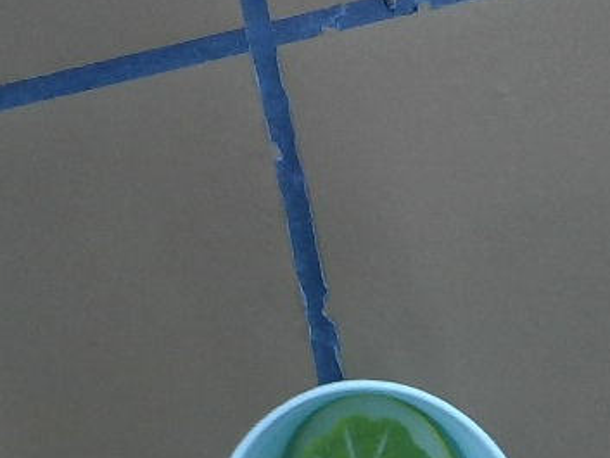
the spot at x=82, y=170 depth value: 29 centimetres
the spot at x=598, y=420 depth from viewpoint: 27 centimetres
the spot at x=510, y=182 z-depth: 28 centimetres
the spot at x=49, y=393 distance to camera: 29 centimetres
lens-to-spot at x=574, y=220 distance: 28 centimetres
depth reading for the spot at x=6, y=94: 30 centimetres
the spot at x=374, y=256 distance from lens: 28 centimetres
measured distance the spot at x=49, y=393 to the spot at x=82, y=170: 8 centimetres
